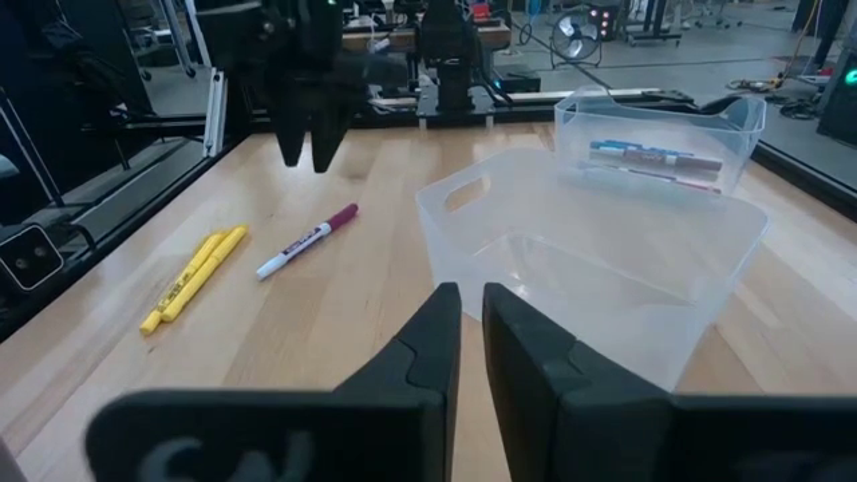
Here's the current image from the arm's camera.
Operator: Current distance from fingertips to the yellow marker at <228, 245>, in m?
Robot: Looks like 0.360 m.
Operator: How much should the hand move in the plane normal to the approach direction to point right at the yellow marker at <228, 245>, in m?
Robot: Move the gripper 0.201 m left and 0.092 m down.
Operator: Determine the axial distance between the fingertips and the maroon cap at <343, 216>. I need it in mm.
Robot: Looks like 339 mm.
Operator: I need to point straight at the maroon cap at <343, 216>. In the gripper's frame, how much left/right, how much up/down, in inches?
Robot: In the gripper frame, pointing the fingers straight at the maroon cap at <343, 216> calls for a shift of 4.0 in left and 3.2 in down.
